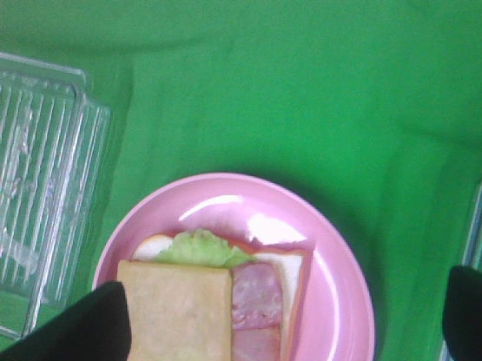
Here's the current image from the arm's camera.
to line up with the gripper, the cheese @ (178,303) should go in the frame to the right.
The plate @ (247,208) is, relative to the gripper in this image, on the left.
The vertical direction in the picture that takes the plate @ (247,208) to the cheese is down.
